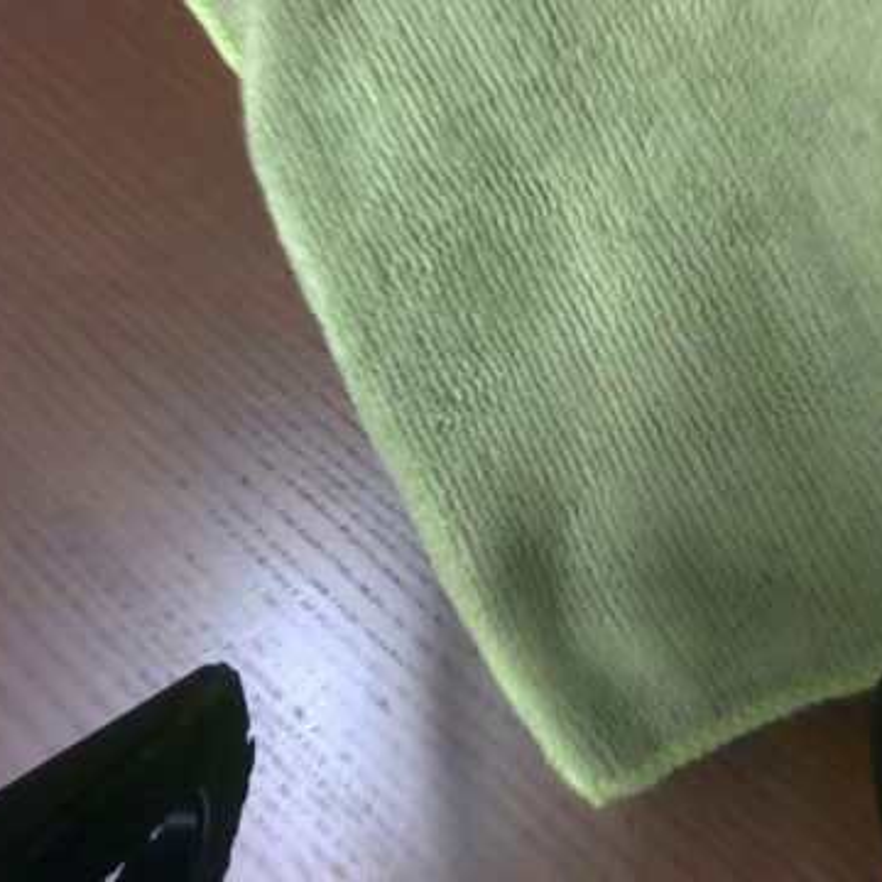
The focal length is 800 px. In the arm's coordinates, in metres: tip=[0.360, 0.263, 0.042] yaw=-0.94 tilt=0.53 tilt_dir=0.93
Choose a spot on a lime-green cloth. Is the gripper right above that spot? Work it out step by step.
Lime-green cloth: at (826, 290)
Spot straight below the gripper: (594, 655)
Error right in the image ≈ 0.040 m
Error up in the image ≈ 0.064 m
Image right, in the arm's axes = (cos(yaw), sin(yaw)) = (cos(-0.94), sin(-0.94)) = (0.590, -0.808)
Image up, in the arm's axes = (-sin(yaw), cos(yaw)) = (0.808, 0.590)
Move = error right · image right + error up · image up = 0.040 · (0.590, -0.808) + 0.064 · (0.808, 0.590) = (0.075, 0.005) m
Target = tip + move = (0.360, 0.263) + (0.075, 0.005) = (0.435, 0.268) m
Distance to move = √(0.075² + 0.005²) = 0.075 m
Lined up (within 0.02 m)? 0.075 ≥ 0.02, so no
